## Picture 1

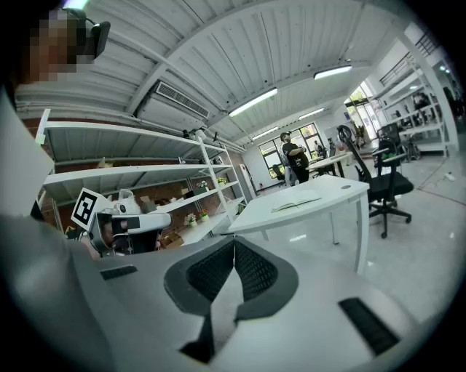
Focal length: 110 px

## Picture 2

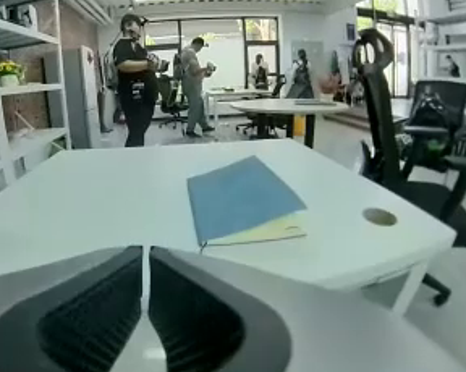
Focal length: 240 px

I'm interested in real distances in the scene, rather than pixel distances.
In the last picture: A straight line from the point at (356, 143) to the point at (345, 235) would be 4.4 meters long.
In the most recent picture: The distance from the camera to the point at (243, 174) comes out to 0.5 meters.
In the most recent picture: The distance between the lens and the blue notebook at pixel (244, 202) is 0.4 meters.
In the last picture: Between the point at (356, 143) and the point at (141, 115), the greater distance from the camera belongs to the point at (356, 143).
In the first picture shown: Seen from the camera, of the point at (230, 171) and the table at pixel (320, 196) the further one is the point at (230, 171).
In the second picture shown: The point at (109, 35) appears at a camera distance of 4.2 meters.
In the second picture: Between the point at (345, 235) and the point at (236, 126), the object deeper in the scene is the point at (236, 126).
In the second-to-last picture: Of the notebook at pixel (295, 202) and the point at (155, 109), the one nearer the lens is the notebook at pixel (295, 202).
